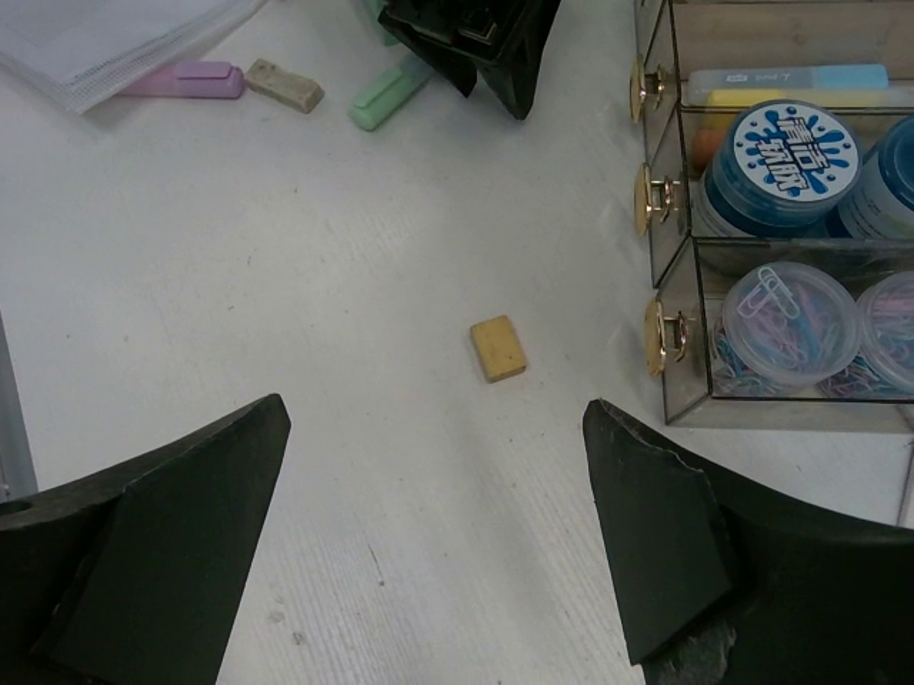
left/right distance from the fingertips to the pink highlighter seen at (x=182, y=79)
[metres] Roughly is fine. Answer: Best guess: 0.19 m to the left.
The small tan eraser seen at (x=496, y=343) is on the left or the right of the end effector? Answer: Right, no doubt.
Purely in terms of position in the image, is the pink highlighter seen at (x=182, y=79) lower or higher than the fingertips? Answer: The pink highlighter seen at (x=182, y=79) is higher in the image.
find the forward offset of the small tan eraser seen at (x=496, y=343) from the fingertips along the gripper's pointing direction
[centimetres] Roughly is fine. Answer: About 12 cm, forward only.
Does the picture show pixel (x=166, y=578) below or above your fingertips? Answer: Pixel (x=166, y=578) appears below the fingertips in the picture.
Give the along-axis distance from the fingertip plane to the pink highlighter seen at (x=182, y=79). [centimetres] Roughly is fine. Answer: Something like 31 cm.
